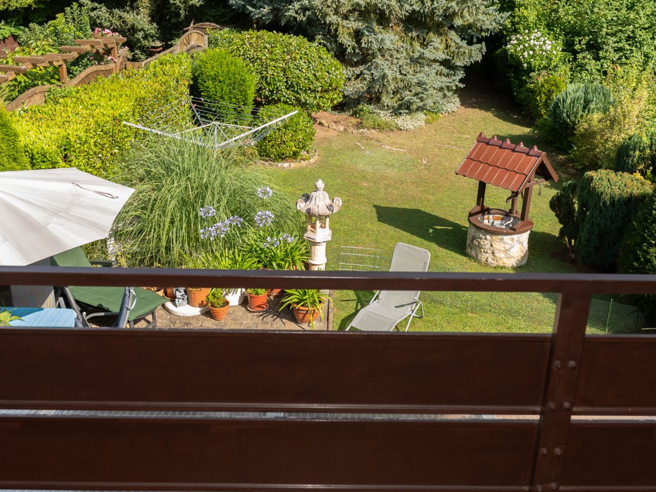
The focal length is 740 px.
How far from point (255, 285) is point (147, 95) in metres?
10.0

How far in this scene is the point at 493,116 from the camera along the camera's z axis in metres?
18.3

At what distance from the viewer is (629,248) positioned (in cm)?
864

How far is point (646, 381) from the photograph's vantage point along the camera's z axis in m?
1.99

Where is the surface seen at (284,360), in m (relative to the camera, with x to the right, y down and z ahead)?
(-0.11, 0.30, 1.96)

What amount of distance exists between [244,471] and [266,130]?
11.6 metres

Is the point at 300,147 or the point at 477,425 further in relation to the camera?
the point at 300,147

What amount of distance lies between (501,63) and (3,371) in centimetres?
1954

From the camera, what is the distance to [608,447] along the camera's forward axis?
81.1 inches

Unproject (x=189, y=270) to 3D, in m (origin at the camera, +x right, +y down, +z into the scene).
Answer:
(-0.35, 0.06, 1.87)

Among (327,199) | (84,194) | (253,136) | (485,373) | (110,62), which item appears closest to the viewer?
(485,373)

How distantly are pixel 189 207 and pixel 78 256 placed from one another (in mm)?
1987

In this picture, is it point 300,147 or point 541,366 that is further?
point 300,147

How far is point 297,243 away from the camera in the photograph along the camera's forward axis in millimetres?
8566

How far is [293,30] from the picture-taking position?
684 inches

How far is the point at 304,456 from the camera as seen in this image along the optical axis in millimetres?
2085

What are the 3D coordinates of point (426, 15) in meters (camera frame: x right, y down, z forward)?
(2.35, -5.49, 17.88)

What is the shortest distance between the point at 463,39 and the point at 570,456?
18598 mm

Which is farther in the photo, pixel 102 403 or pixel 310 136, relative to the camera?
pixel 310 136

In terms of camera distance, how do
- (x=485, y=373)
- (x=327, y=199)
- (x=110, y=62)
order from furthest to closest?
(x=110, y=62), (x=327, y=199), (x=485, y=373)

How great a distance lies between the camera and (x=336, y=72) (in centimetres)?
1552

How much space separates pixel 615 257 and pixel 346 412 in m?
8.78

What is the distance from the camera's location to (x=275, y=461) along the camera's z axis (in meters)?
2.08
